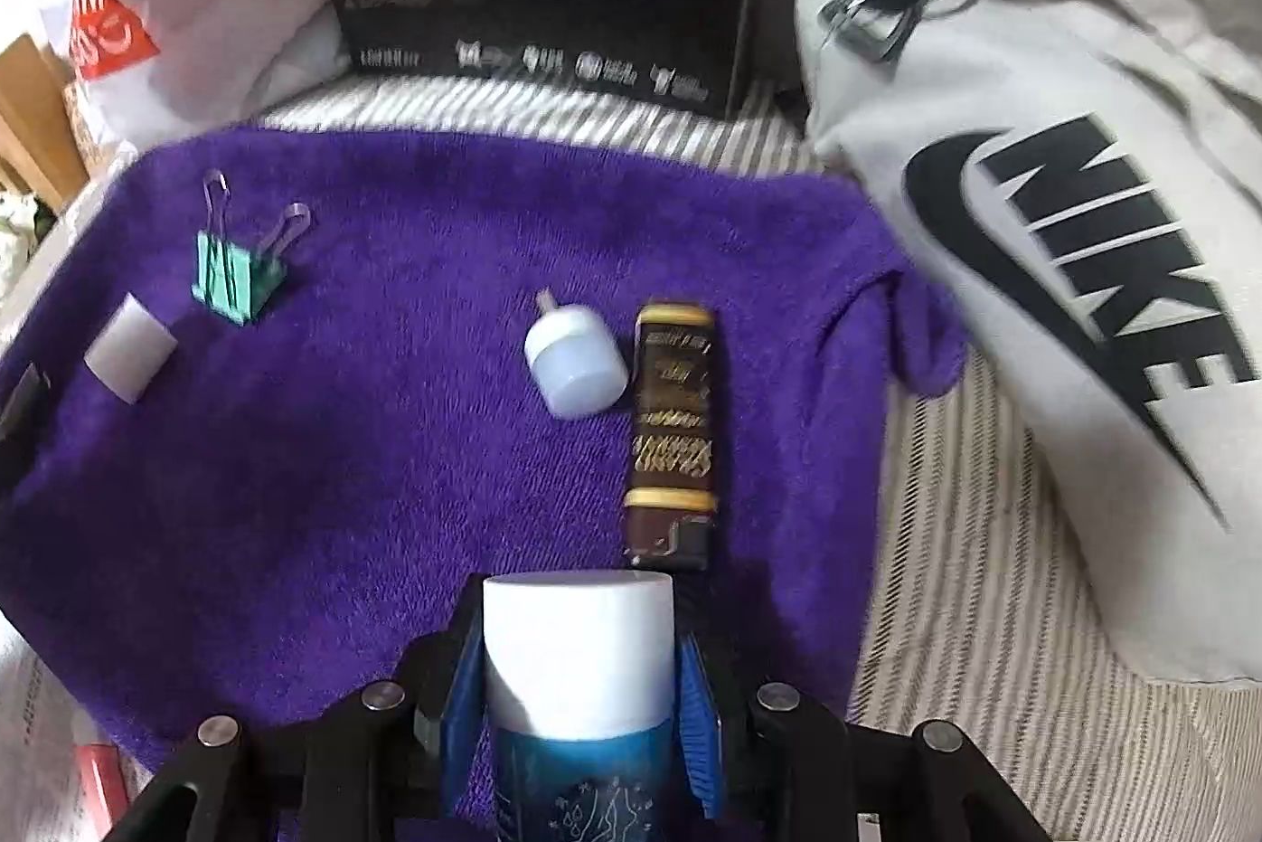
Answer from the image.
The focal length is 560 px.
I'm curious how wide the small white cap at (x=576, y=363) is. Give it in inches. 0.9 inches
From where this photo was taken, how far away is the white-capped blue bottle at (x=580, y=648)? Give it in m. 0.089 meters
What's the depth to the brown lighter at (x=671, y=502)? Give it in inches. 5.3 inches
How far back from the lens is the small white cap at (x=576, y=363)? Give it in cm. 13.9 centimeters
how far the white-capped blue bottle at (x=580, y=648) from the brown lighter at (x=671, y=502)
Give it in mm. 55 millimeters
